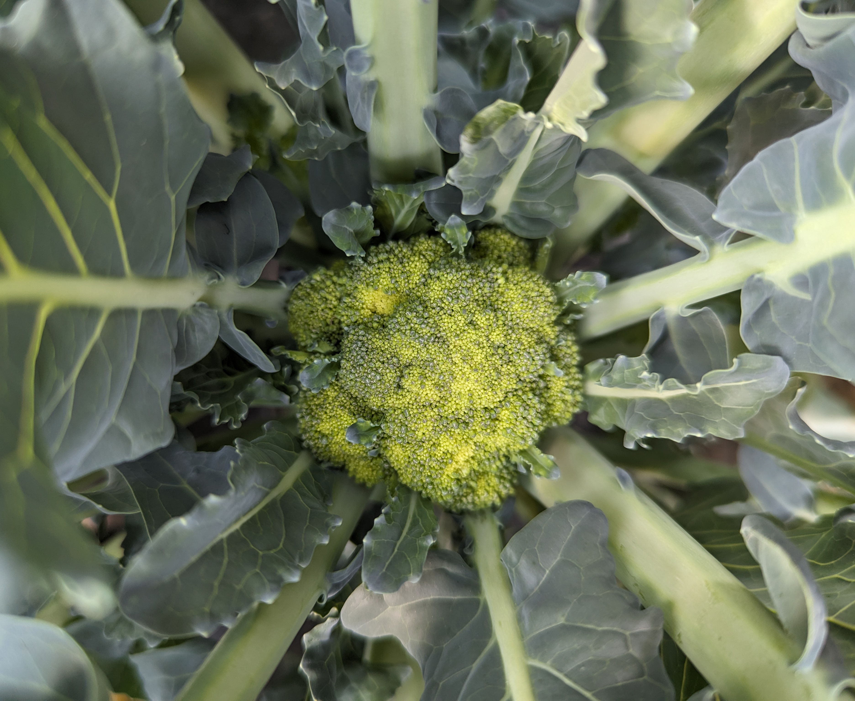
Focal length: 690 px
the broccoli crown at (x=436, y=364) est. width (mm): 123
nearer to lens (the large green leaf at (x=233, y=542) / the broccoli crown at (x=436, y=364)): large green leaf
